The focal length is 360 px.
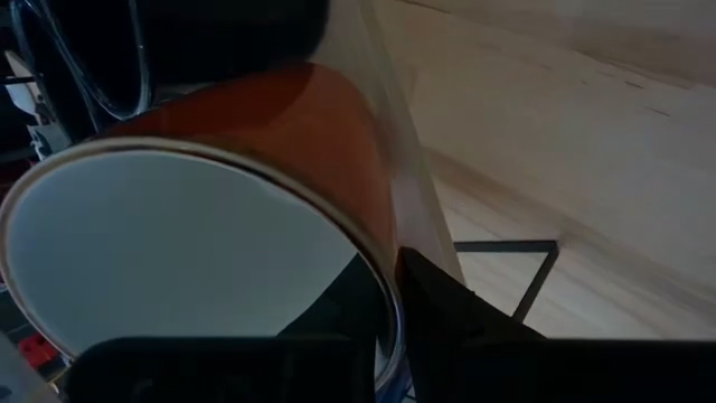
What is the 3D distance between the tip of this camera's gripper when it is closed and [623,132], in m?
0.214

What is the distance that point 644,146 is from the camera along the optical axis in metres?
0.229

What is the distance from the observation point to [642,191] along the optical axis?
240 mm

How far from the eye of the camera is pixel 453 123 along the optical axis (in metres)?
0.310

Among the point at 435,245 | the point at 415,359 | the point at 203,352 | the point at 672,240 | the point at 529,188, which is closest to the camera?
the point at 203,352

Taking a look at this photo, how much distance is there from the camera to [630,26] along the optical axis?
0.691 ft

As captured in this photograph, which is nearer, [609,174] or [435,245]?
[435,245]

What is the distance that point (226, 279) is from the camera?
0.428 ft

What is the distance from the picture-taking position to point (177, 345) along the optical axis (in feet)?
0.114

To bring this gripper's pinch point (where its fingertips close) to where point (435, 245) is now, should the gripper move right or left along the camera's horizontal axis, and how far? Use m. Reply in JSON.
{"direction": "right", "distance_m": 0.029}

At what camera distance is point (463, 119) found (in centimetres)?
30.2

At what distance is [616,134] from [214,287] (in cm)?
25.7

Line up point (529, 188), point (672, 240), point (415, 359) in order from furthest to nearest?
point (529, 188), point (672, 240), point (415, 359)

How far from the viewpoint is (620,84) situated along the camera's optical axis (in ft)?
0.736

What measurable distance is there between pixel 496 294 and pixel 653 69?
0.742 feet

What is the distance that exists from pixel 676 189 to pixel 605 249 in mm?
63

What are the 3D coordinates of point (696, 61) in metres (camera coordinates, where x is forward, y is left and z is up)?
(0.199, -0.186, 0.080)

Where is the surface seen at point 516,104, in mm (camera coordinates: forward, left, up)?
(270, -117, 75)

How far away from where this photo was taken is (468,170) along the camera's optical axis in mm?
320

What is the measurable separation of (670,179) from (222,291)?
0.270 m

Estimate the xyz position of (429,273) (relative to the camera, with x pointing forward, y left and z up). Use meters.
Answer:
(0.085, -0.016, -0.016)

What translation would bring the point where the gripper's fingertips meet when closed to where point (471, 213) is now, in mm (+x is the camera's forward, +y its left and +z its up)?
(227, -93, 11)

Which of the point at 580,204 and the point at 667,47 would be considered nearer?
the point at 667,47

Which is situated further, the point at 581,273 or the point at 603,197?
the point at 581,273

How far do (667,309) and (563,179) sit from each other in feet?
0.390

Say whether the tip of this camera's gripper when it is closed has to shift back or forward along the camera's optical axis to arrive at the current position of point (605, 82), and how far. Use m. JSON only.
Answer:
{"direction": "forward", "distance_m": 0.119}

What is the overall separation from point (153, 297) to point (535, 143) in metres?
0.264
